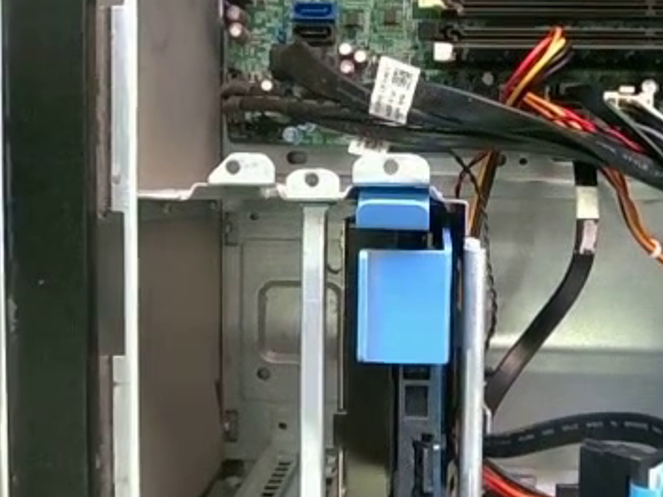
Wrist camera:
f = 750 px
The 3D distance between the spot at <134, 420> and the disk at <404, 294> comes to 6.7 cm.
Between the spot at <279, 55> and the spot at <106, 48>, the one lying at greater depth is the spot at <279, 55>.
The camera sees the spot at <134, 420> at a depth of 17.0 cm.
